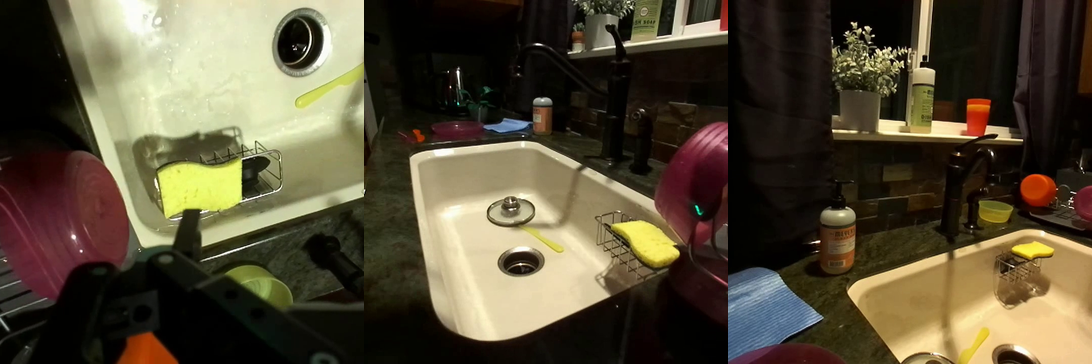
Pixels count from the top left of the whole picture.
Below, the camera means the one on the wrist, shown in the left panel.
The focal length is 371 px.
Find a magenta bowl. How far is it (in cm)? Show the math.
Location: (60, 217)
Endpoints: (0, 245), (117, 186)
Span in the image = √((117 - 0)² + (245 - 186)²) = 131 px
Real span ≈ 9.2 cm
Depth = focal length × real span / span in the image = 371 × 9.2 / 131 = 26.1 cm
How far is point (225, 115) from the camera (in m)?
0.65
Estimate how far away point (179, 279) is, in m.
0.10
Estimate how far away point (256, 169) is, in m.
0.55
